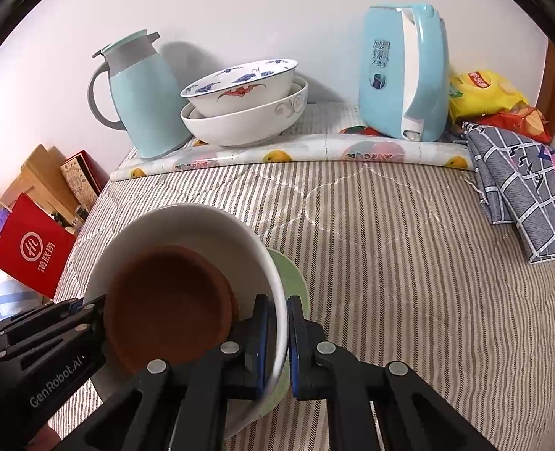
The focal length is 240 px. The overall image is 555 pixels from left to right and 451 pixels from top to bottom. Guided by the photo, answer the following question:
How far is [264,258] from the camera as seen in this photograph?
0.317 ft

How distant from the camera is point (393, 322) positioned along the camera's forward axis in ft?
0.553

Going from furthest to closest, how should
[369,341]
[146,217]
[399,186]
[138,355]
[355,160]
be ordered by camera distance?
1. [355,160]
2. [399,186]
3. [369,341]
4. [146,217]
5. [138,355]

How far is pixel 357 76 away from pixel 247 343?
0.452m

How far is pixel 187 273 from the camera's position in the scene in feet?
0.379

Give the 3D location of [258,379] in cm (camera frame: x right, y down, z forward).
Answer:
(-0.6, 5.0, 6.4)

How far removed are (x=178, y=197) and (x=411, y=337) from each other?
1.058ft

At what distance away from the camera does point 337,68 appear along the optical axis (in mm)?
349

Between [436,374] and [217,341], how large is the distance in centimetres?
17.8

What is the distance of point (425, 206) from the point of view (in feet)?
0.754

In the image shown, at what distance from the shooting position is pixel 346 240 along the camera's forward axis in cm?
22.3

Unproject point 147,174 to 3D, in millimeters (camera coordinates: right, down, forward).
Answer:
(-220, -89, 349)

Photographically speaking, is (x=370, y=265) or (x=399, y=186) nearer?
(x=370, y=265)

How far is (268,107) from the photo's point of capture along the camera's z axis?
254 mm

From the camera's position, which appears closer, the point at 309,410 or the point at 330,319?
the point at 309,410

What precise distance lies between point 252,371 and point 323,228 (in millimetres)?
184

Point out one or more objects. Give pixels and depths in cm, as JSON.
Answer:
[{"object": "brown bowl", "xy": [170, 307], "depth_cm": 11.4}]

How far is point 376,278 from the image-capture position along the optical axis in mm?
195
